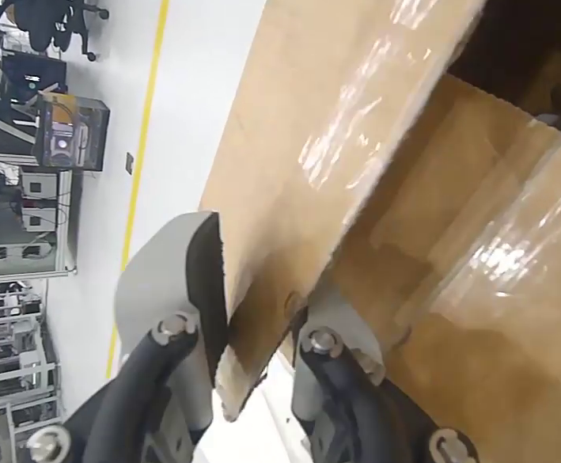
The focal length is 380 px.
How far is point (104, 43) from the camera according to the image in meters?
2.623

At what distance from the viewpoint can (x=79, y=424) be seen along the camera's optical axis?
71 mm

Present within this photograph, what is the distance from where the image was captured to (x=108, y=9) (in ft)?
8.386

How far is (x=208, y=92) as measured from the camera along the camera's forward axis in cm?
164.8

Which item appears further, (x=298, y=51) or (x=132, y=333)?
(x=298, y=51)

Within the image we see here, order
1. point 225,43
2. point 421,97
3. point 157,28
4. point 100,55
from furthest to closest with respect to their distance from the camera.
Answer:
point 100,55 → point 157,28 → point 225,43 → point 421,97

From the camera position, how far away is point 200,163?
5.601 ft

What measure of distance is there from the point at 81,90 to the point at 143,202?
1.586m

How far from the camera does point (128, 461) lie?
0.062 metres

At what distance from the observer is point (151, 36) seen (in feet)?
6.757

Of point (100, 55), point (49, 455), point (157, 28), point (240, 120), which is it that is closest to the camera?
point (49, 455)

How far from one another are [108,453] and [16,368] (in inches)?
208.20

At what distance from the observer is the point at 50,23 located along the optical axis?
2.546 metres

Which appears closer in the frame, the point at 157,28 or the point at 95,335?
the point at 157,28

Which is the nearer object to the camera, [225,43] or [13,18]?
[225,43]

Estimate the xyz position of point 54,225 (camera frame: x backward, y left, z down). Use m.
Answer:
(-3.084, 1.935, -0.052)

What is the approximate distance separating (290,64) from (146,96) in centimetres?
223.6

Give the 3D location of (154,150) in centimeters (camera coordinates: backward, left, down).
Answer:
(-205.8, 69.4, -44.6)

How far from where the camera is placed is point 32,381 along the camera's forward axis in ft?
13.644

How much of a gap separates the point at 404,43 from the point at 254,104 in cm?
7.2

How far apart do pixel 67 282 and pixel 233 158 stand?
13.478 feet

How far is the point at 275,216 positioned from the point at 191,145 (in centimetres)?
173.4

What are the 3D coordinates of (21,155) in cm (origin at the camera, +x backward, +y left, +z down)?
(-267.5, 194.0, -57.7)
